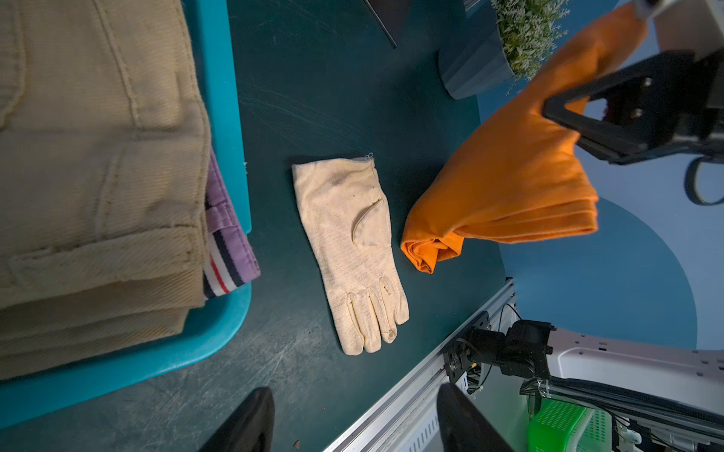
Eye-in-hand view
How far to the side of the end effector does the orange cloth located at (511, 192) lie, in inches? Reply in plain English.
=> The lateral shift required before the jaws line up with the orange cloth located at (511, 192) is 6.2 inches to the right.
Approach-axis distance from fingertips to the orange cloth located at (511, 192), please. Report lengths in inches. Reply in plain English.
=> Measured along the approach axis, the fingertips are short of the orange cloth located at (511, 192) by 7.4 inches.
